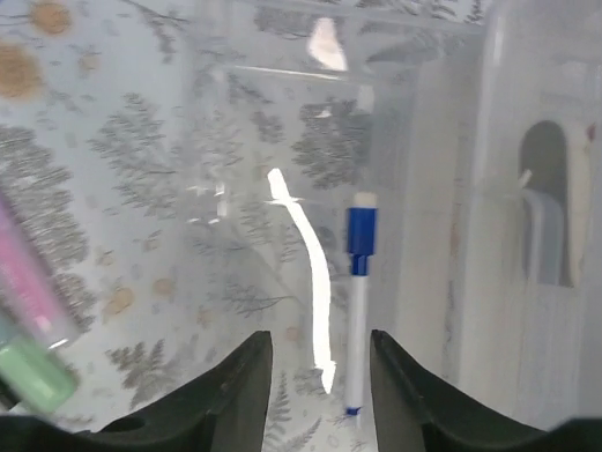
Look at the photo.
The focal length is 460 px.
Must the jaws be moved left so they line up with the green highlighter at <35, 375>?
[A] No [B] Yes
Answer: [B]
please estimate depth for the pink highlighter at <19, 272>
[A] 0.86 metres [B] 0.25 metres [C] 0.47 metres
Answer: [B]
How far should the hand move laterally to line up with the pink highlighter at <19, 272>?
[A] left: 0.17 metres [B] right: 0.17 metres
Answer: [A]
would 0.023 metres of forward travel leave the gripper short of the green highlighter at <35, 375>
[A] Yes [B] No
Answer: [A]
